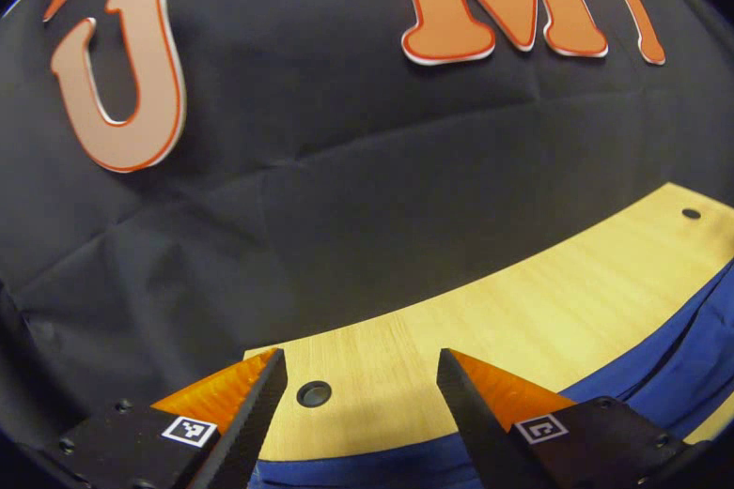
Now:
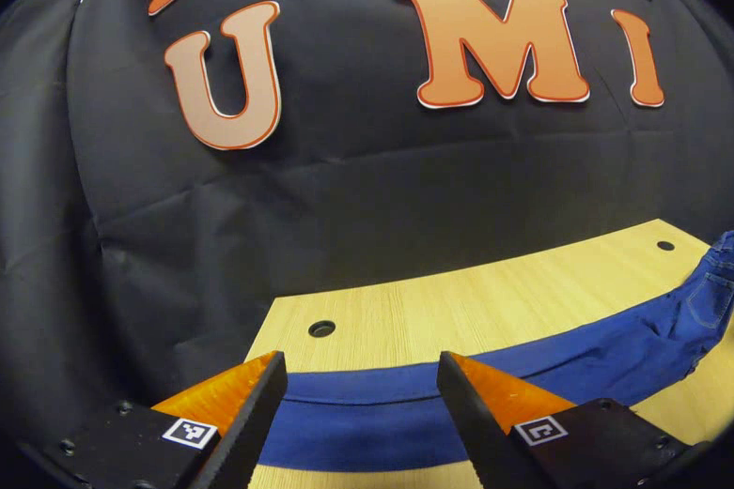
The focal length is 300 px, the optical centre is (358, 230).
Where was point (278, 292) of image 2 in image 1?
[247, 345]
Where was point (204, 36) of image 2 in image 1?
[88, 23]
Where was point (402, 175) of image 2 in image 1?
[388, 171]
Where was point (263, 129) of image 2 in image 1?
[167, 130]
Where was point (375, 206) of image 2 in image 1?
[354, 220]
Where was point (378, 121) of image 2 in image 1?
[341, 94]
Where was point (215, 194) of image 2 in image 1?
[135, 235]
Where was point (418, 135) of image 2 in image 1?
[406, 109]
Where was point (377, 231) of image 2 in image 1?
[362, 254]
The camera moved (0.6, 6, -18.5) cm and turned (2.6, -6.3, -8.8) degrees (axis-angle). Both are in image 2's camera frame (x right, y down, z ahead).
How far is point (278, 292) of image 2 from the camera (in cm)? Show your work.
Same point in image 1: (247, 345)
Lens distortion: too large to triangulate
Depth ≈ 67.0 cm
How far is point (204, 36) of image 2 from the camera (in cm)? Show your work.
Same point in image 1: (88, 23)
Lens distortion: too large to triangulate
Depth ≈ 41.7 cm
